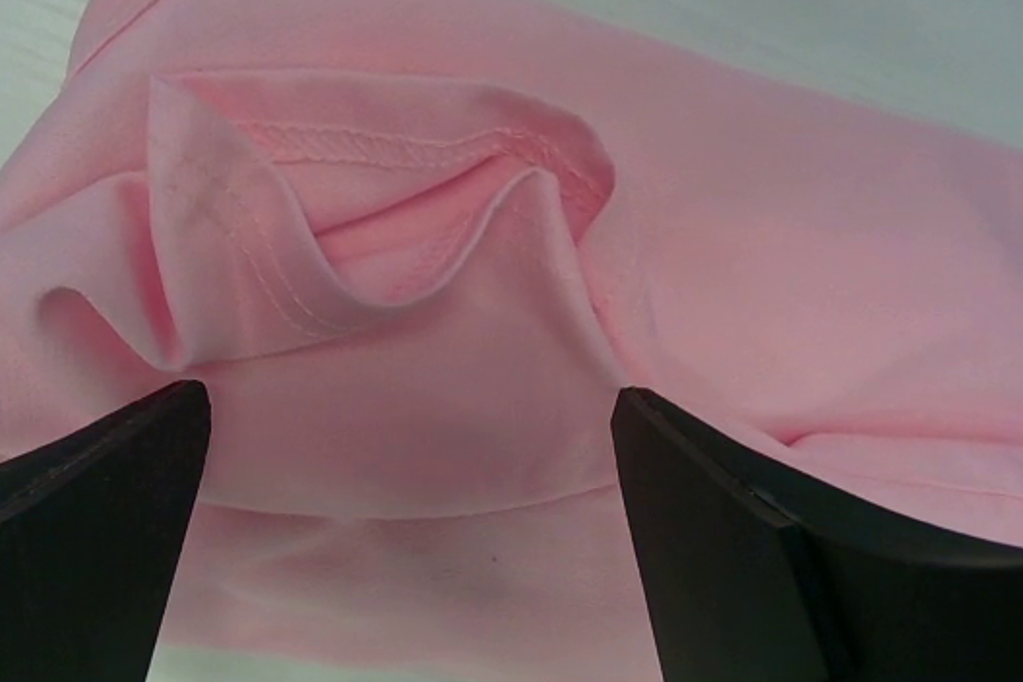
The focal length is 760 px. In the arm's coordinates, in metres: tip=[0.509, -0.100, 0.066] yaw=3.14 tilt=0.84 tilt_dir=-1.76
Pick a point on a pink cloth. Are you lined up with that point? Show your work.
Pink cloth: pixel (409, 206)
Spot straight below the gripper: (399, 391)
Gap right in the picture ≈ 0.002 m
Gap up in the picture ≈ 0.040 m
Picture right, in the arm's axes = (cos(yaw), sin(yaw)) = (cos(3.14), sin(3.14)) = (-1.000, 0.002)
Picture up, in the arm's axes = (-sin(yaw), cos(yaw)) = (-0.002, -1.000)
Move = gap right * picture right + gap up * picture up = 0.002 * (-1.000, 0.002) + 0.040 * (-0.002, -1.000) = (-0.002, -0.040) m
New position = tip + move = (0.509, -0.100) + (-0.002, -0.040) = (0.507, -0.140) m
Length of the move = sqrt((-0.002)^2 + (-0.040)^2) = 0.040 m
Lined up (within 0.02 m)? 0.040 >= 0.02, so no
